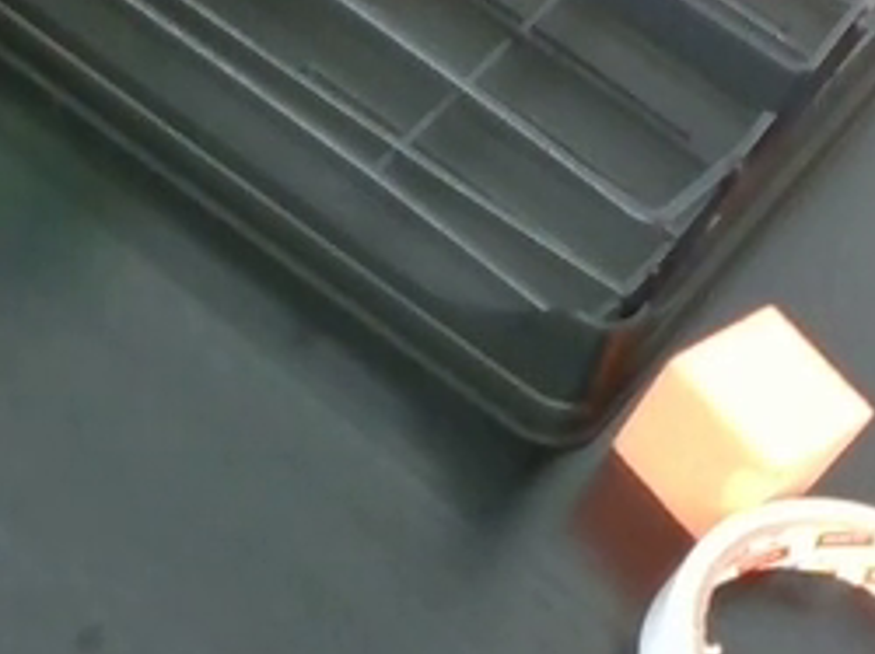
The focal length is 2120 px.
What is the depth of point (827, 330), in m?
0.57
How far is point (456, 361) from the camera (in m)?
0.53
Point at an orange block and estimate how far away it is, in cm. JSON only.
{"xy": [747, 417], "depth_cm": 49.9}
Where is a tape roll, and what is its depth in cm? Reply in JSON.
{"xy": [862, 547], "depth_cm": 51.6}
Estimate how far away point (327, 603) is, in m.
0.49
